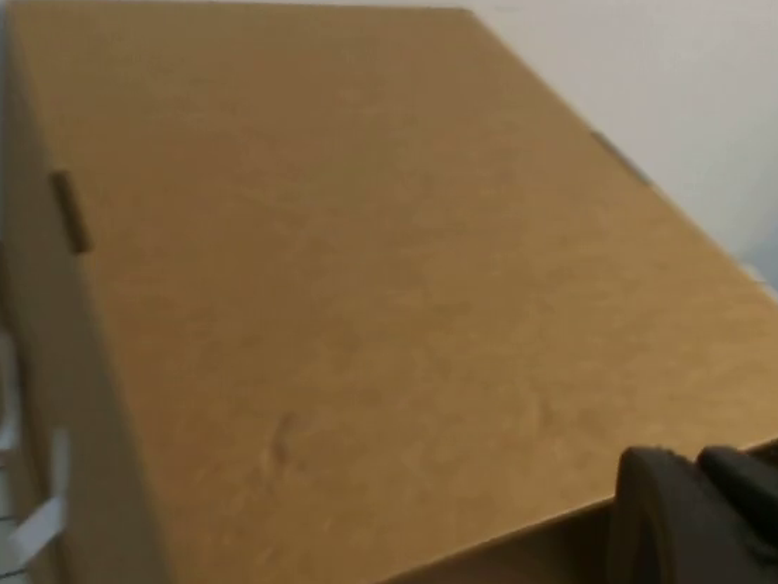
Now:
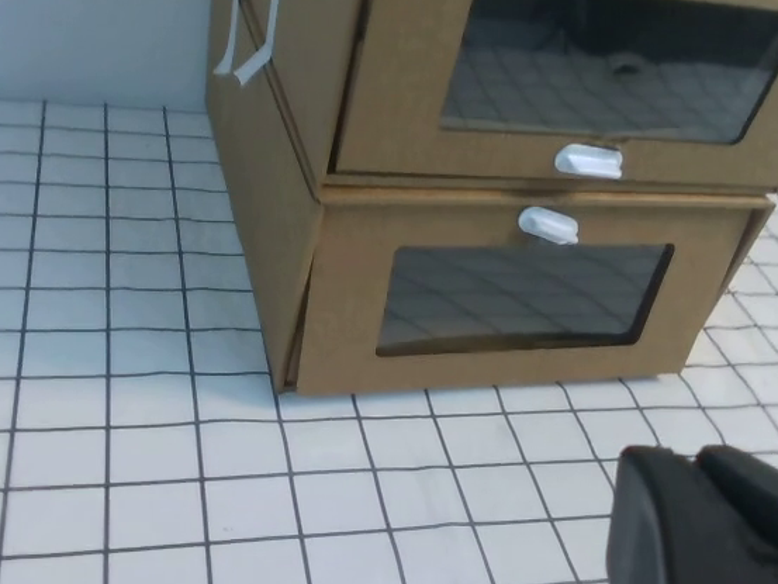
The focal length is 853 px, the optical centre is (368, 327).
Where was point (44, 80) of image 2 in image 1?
out of view
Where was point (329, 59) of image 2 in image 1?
out of view
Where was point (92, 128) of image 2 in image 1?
out of view
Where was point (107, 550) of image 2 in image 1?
out of view
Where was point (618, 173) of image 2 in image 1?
out of view
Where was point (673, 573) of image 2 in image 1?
on the gripper
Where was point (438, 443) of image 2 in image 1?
out of view
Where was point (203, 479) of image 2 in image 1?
out of view
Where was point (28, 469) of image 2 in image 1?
out of view
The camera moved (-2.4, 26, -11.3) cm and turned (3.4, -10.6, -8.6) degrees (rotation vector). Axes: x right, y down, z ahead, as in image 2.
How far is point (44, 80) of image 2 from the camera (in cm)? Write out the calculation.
Match in image 1: out of view, so can't triangulate
Depth by eye ≈ 70.0 cm
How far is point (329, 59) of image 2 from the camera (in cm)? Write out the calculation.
Match in image 1: out of view, so can't triangulate
Depth by eye ≈ 39.6 cm
